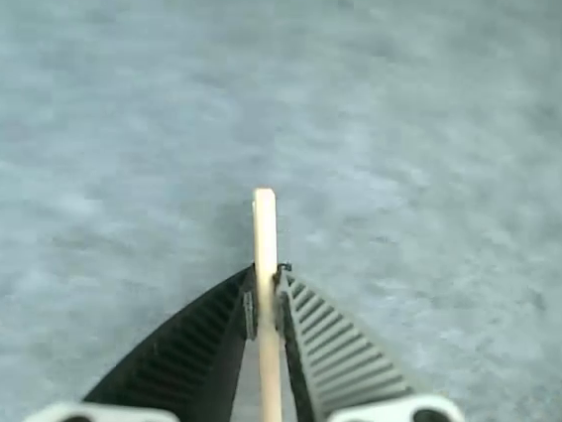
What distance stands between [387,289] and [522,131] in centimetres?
5.8

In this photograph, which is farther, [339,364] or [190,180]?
[190,180]

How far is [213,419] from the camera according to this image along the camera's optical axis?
0.303 ft

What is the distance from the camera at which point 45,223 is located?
0.428 feet

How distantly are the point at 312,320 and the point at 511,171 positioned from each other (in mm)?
69

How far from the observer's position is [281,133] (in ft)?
0.394

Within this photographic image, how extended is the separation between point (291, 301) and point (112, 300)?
0.062m

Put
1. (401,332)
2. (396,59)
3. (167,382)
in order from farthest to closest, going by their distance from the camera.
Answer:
(401,332) → (396,59) → (167,382)

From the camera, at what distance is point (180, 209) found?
12.8 centimetres

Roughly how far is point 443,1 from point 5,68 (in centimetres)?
11.1

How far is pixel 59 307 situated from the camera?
141mm

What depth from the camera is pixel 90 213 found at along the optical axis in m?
0.129

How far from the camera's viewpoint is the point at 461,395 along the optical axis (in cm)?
15.2

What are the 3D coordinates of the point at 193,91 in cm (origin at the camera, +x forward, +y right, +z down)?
(11.6, -2.3, -3.1)

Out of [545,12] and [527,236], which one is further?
[527,236]

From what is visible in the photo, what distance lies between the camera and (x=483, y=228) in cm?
13.0

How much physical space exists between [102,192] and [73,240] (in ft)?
0.061

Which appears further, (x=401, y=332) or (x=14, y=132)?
(x=401, y=332)

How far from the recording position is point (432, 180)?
125 mm

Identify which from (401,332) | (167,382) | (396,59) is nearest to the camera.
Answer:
(167,382)

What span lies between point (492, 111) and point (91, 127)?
106 mm

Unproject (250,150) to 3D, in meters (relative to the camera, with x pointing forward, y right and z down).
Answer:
(0.122, -0.008, -0.017)

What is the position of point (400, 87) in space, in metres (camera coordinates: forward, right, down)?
(0.116, 0.031, -0.032)
